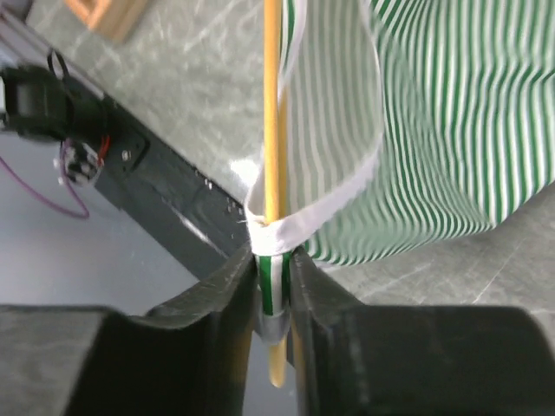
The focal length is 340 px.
I'd like to know how much farther the surface at x=438, y=262 is than the surface at x=479, y=163 from where the camera is. I need it in millimeters. No need to be exact. Digits only.

64

Can you tell me whether the surface at x=526, y=135 or the surface at x=196, y=197 is closer to the camera?

surface at x=526, y=135

Tell which is farther away: the surface at x=222, y=236 or the surface at x=66, y=24.

surface at x=66, y=24

What's the depth to the surface at x=171, y=55 (millimeters)? No need to be exact. Digits only.

483

I want to know how far the surface at x=438, y=262 is from the surface at x=171, y=55. I need it in millimeters. No need to be exact. Digits only.

447

